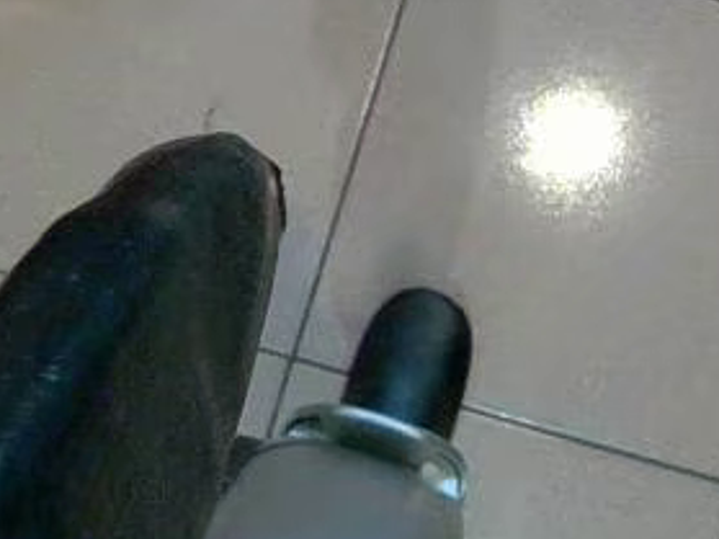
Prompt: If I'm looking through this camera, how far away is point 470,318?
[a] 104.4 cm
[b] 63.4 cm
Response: b

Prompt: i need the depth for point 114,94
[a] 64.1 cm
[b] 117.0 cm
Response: a

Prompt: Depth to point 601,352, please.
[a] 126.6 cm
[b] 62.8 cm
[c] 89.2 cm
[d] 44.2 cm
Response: b

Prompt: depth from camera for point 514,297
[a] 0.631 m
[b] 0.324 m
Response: a

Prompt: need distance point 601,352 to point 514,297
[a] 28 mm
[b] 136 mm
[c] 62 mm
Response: c

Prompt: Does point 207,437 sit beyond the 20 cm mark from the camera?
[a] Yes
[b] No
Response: b

